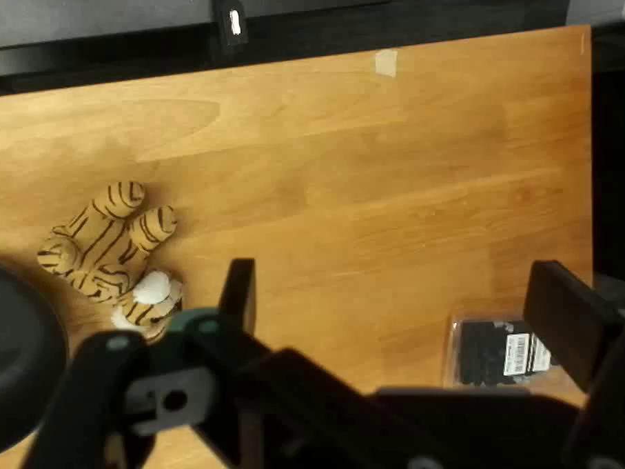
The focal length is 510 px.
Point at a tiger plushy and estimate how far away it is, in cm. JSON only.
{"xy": [95, 252], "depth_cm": 39.0}
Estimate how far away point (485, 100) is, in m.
0.54
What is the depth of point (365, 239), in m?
0.53
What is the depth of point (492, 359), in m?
0.58
